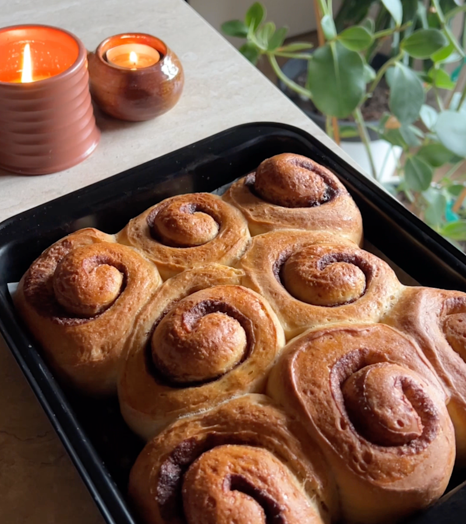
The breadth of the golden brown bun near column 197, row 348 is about 81 mm.
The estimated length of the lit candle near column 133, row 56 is 46 mm.
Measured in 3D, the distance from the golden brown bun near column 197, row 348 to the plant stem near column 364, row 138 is 464 mm.
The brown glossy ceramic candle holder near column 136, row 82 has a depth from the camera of 701 mm.
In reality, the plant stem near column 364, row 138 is 8 mm wide.
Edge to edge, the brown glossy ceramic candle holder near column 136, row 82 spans 78 mm.
